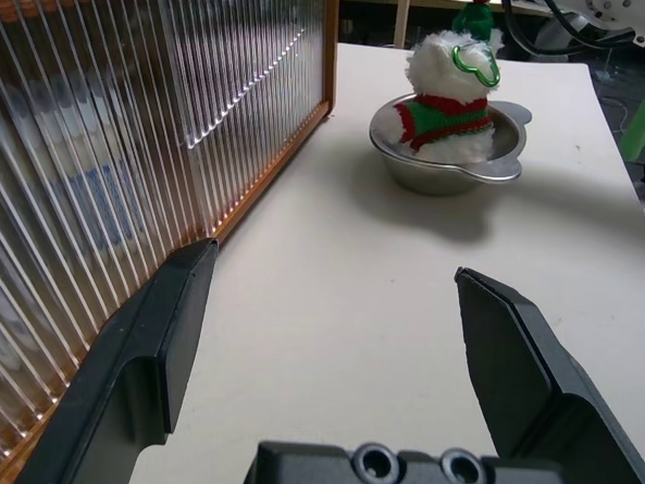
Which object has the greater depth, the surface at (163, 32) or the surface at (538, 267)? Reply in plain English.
It would be the surface at (538, 267).
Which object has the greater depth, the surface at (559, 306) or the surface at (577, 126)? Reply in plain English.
It would be the surface at (577, 126).
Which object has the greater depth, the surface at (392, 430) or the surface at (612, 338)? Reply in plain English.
It would be the surface at (612, 338).
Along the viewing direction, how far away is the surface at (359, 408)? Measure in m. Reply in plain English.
Depth: 0.197 metres.
